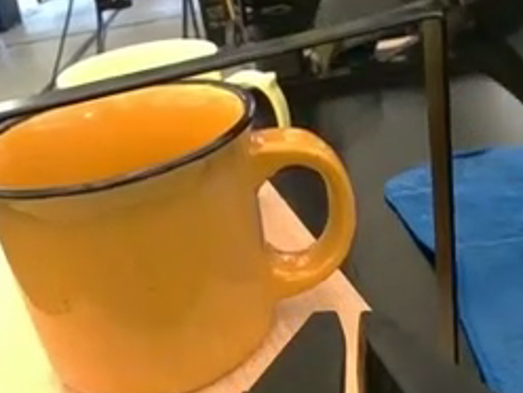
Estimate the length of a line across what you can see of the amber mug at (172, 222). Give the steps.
True size ≈ 12.2 cm
Endpoints: (25, 297), (325, 145)
Size in the image = √((325 − 25)² + (297 − 145)²) = 336 px
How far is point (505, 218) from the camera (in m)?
0.41
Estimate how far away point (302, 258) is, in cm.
28.2
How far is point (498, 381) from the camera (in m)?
0.30
